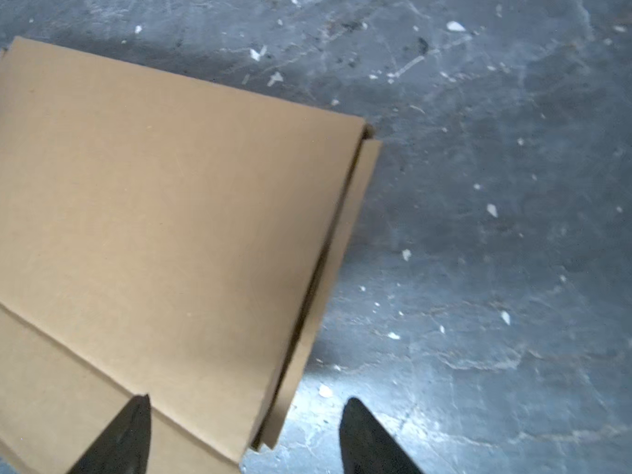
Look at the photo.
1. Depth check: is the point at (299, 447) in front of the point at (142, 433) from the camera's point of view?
no
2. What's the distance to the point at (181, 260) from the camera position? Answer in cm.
15.1 cm
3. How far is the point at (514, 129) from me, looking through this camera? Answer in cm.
20.6 cm
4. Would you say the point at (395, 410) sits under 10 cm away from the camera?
no
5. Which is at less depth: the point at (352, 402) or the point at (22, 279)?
the point at (352, 402)
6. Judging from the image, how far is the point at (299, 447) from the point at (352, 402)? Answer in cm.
15.0 cm
